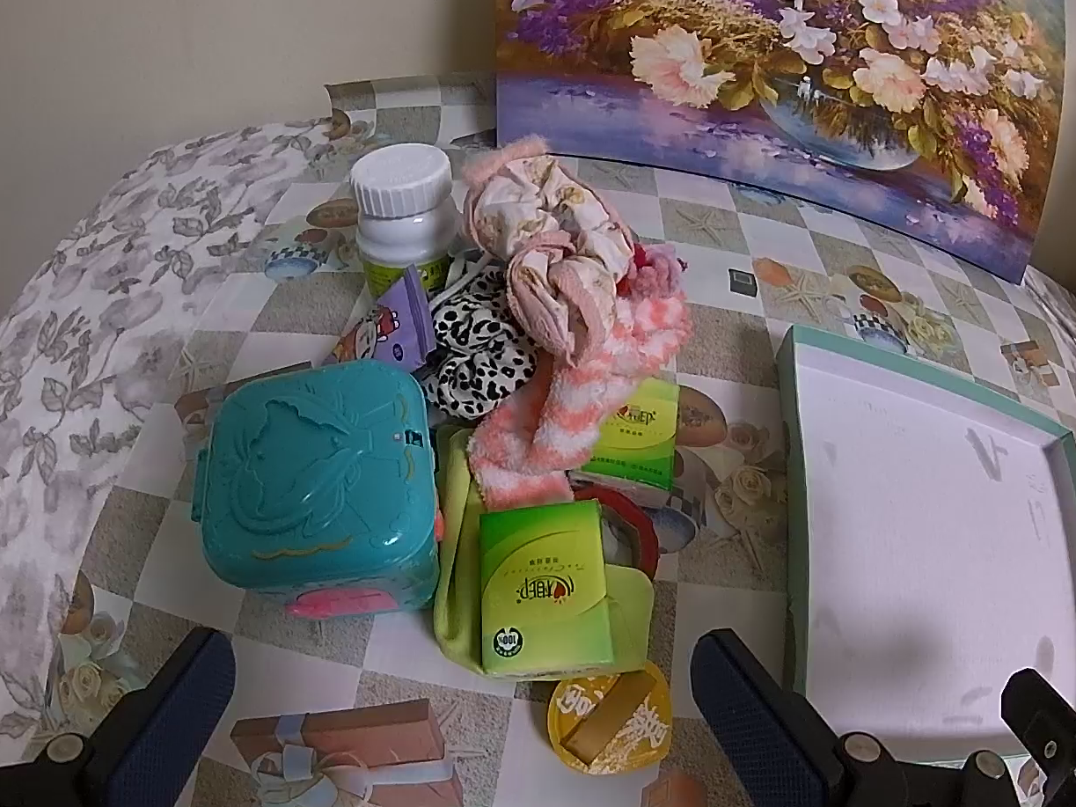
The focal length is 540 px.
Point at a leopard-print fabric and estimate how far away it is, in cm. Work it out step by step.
Pixel: (488, 359)
Endpoints: (442, 305), (514, 390)
Size in pixels = sqrt((514 - 442)**2 + (390 - 305)**2) = 111 px
Actual size ~ 4.9 cm
Distance from the camera = focal length * actual size / size in pixels = 540 * 4.9 / 111 = 23.8 cm
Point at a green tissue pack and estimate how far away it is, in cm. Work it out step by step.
Pixel: (542, 558)
Endpoints: (531, 507), (551, 677)
Size in pixels = sqrt((551 - 531)**2 + (677 - 507)**2) = 171 px
Actual size ~ 6.5 cm
Distance from the camera = focal length * actual size / size in pixels = 540 * 6.5 / 171 = 20.5 cm
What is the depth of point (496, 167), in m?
0.200
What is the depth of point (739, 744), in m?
0.083
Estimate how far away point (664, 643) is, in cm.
21.7
